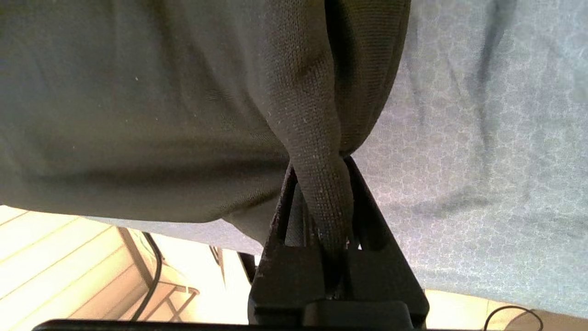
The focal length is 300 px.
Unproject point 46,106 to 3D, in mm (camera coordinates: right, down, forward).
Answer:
(-164, -39, 193)

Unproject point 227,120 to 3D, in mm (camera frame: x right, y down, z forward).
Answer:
(-36, -24, 156)

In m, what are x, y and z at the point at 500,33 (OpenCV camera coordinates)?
(0.077, -0.050, 0.110)

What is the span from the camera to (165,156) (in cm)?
18.7

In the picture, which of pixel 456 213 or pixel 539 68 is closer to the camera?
pixel 539 68

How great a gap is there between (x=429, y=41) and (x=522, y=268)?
14.0cm

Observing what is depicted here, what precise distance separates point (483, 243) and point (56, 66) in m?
0.27

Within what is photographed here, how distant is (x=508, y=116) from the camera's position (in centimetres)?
12.5

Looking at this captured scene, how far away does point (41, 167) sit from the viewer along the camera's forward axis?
227mm

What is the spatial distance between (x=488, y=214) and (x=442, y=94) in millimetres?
72

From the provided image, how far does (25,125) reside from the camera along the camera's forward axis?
0.21m

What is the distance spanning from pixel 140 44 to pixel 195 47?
0.109 feet

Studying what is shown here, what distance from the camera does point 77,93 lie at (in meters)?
0.18

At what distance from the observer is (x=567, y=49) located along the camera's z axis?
0.10m

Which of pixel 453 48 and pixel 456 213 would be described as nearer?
pixel 453 48

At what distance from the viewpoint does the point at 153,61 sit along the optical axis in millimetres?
155

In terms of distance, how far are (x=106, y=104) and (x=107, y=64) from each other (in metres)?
0.03

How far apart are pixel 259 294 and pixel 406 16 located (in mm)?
109

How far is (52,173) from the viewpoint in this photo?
228 mm

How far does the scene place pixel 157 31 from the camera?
148mm

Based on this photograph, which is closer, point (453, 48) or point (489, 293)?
point (453, 48)
